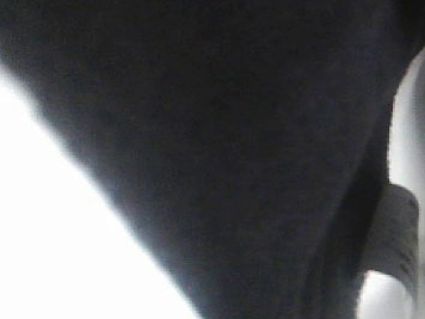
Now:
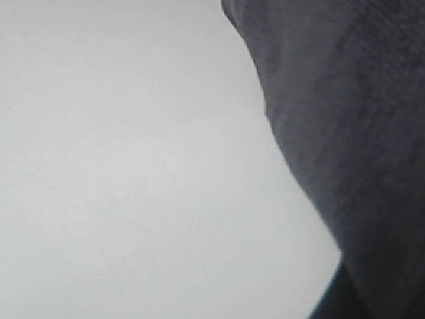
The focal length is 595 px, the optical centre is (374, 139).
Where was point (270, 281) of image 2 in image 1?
out of view
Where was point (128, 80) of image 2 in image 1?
out of view
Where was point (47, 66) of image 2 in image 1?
out of view
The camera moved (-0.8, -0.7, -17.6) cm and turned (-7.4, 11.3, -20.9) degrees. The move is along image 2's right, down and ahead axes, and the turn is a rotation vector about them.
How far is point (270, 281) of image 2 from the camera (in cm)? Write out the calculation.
Same point in image 1: out of view, so can't triangulate
Depth ~ 30.2 cm
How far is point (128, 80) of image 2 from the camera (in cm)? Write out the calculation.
Same point in image 1: out of view, so can't triangulate
Depth ~ 30.5 cm
